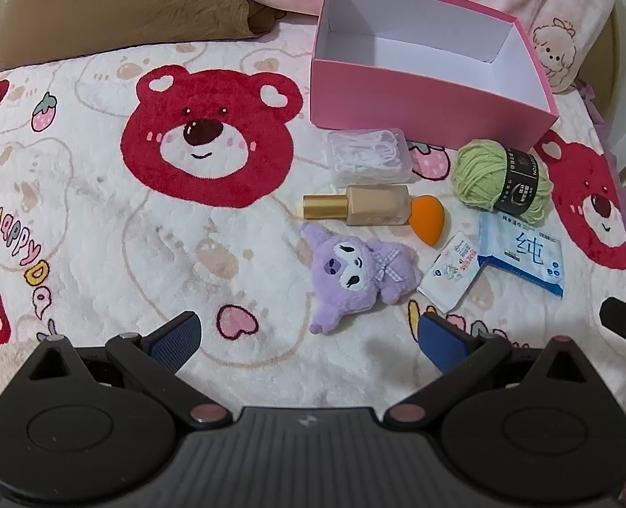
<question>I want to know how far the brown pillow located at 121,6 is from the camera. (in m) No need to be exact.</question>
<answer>0.36 meters, roughly.</answer>
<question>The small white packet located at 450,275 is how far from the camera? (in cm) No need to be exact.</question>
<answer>Depth: 31 centimeters.</answer>
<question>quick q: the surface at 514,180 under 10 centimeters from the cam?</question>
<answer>nope</answer>
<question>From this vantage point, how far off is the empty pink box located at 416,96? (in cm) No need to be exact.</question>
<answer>It's about 31 centimeters away.</answer>
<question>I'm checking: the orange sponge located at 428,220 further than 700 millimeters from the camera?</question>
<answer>nope</answer>
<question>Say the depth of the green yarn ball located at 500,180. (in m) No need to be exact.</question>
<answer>Estimated at 0.31 meters.</answer>
